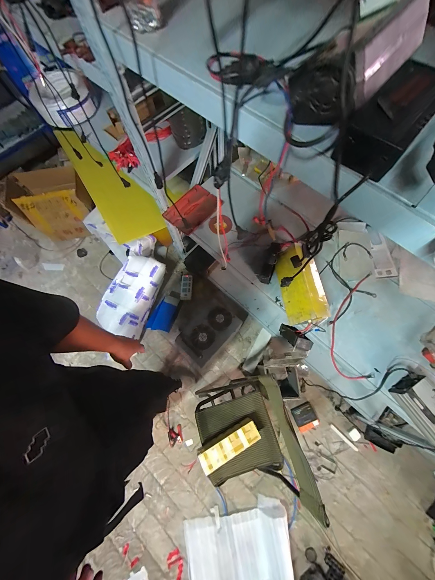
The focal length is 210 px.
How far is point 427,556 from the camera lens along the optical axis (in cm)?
103.5

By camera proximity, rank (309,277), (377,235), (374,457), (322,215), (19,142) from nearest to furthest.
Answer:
(309,277), (377,235), (322,215), (374,457), (19,142)

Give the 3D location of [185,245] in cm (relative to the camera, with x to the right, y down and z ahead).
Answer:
(-24.5, -34.1, 162.9)

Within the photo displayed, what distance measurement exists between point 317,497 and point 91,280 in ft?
5.470

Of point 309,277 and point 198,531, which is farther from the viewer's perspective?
point 198,531

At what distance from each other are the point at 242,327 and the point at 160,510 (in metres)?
1.077

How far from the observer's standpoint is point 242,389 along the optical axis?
1.258 m

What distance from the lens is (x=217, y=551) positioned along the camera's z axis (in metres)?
1.072

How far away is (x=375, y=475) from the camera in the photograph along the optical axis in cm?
115.1

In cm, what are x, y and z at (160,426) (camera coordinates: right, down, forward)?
(-33.6, 80.6, 124.6)

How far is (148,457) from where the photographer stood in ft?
3.945

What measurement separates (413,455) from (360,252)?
4.094 feet

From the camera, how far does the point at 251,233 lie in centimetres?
93.8

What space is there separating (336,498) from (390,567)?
0.368 m

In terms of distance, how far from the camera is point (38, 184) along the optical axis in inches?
58.93

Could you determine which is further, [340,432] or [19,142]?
[19,142]

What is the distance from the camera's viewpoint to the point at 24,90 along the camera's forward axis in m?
1.240

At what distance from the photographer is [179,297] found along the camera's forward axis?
1446mm

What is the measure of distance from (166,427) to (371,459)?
1162mm

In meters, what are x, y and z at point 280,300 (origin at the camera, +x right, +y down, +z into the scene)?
(0.248, 0.042, 0.836)

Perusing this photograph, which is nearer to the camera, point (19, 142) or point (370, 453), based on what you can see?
point (370, 453)

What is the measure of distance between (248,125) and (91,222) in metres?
1.396

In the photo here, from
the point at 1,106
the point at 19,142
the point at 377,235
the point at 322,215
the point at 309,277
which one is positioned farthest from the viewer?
the point at 19,142
